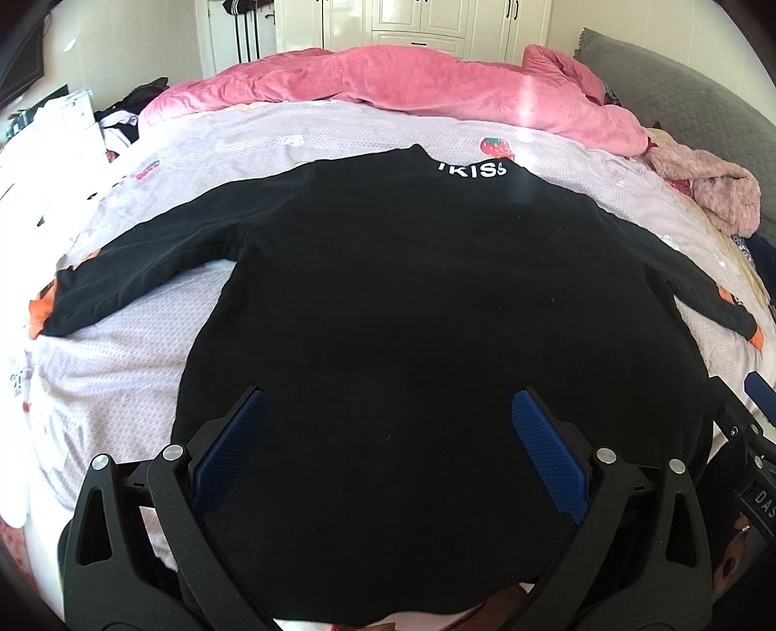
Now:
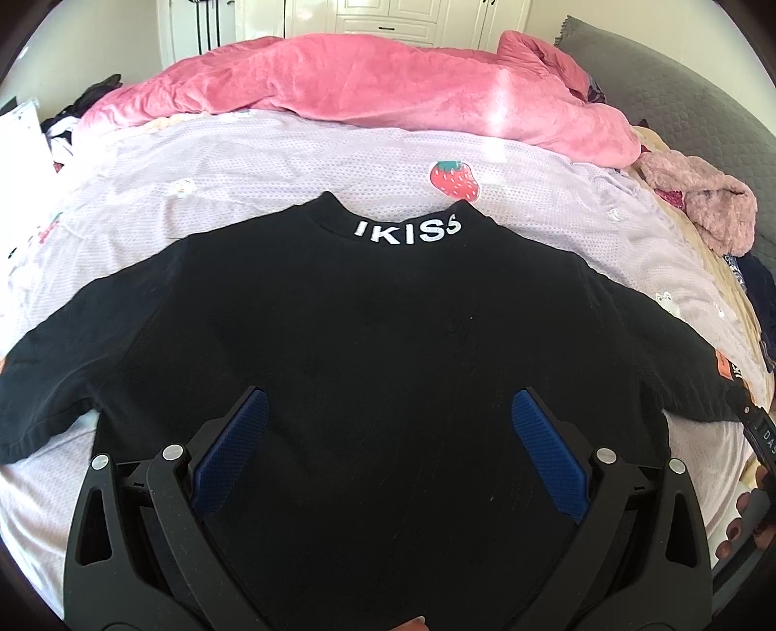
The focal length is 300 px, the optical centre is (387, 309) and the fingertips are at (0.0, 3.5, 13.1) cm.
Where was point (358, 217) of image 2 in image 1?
[438, 161]
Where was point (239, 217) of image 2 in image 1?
[355, 154]
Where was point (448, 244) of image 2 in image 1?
[498, 181]
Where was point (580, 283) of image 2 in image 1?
[593, 213]
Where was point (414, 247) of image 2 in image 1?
[476, 180]
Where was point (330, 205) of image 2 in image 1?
[419, 152]
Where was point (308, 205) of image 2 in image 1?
[405, 150]
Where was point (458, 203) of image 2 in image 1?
[503, 158]
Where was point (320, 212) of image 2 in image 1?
[414, 155]
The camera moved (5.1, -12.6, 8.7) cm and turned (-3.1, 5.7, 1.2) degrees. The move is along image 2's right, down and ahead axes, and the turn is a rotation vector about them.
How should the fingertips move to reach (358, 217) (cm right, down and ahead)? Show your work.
Match in image 1: (438, 161)
Lens distortion: too large to triangulate
Depth: about 24.8 cm
Right of the camera: about -2.5 cm
Down from the camera: about -7.9 cm
Offset = (right, down, depth) - fingertips = (-2.5, -7.9, 24.8) - (0.0, 3.5, 13.1) = (-2.5, -11.4, 11.7) cm
If I closed now, would that point be between the fingertips? no
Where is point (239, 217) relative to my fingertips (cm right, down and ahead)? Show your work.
Match in image 1: (355, 154)
Lens distortion: too large to triangulate
Depth: about 24.1 cm
Right of the camera: about -13.5 cm
Down from the camera: about -8.4 cm
Offset = (right, down, depth) - fingertips = (-13.5, -8.4, 24.1) - (0.0, 3.5, 13.1) = (-13.5, -11.9, 11.0) cm
If I closed now, would that point be between the fingertips? no
